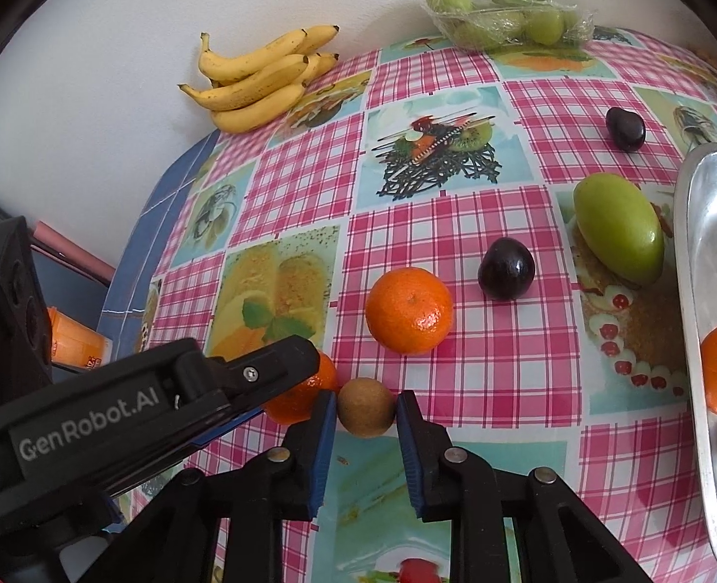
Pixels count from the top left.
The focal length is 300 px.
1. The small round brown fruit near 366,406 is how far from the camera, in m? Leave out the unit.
0.113
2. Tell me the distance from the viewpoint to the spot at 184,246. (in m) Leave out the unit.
0.305
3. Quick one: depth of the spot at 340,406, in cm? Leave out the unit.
11.8
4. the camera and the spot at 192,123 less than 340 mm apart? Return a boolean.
False
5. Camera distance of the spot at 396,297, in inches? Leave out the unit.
4.6
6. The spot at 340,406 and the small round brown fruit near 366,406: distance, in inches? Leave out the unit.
0.5
